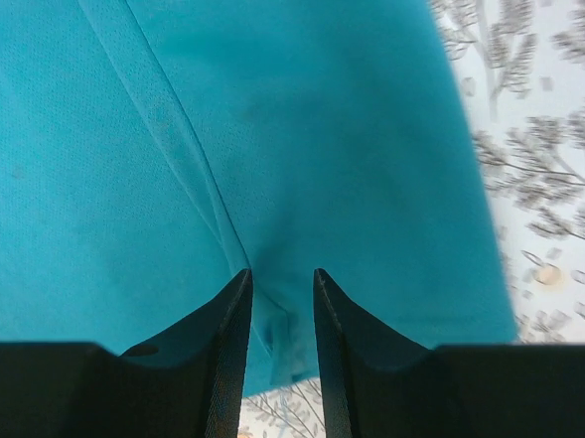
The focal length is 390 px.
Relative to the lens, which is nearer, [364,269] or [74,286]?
[364,269]

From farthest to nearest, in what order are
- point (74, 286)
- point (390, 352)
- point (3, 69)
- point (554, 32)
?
point (74, 286) → point (3, 69) → point (554, 32) → point (390, 352)

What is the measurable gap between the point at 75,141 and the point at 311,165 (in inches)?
4.06

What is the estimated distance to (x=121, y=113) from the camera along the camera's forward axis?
16.2 centimetres

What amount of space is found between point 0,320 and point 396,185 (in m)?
0.217

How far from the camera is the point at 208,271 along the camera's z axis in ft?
0.598

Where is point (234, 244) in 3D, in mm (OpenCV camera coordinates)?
(-26, 12, 176)

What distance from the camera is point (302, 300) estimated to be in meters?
0.181

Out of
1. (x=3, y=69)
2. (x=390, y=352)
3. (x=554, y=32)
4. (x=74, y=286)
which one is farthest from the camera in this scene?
(x=74, y=286)

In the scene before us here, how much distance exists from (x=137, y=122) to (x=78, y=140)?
0.096ft

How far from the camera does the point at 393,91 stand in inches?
5.85

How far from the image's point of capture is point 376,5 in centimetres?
14.0

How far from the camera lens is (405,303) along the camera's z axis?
0.576ft

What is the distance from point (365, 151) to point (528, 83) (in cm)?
6.3

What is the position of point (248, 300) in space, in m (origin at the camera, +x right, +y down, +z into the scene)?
(-0.015, 0.027, 0.131)

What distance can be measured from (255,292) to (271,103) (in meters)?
0.084

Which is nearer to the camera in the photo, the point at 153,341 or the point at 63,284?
the point at 153,341

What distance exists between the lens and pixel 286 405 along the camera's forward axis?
0.672 feet

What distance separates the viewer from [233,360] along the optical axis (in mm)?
96

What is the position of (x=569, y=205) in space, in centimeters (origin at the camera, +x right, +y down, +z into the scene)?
(11.0, -0.6, 15.6)

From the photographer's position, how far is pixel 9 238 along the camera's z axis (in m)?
0.188

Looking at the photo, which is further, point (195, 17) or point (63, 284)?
point (63, 284)

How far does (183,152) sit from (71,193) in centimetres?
5.9
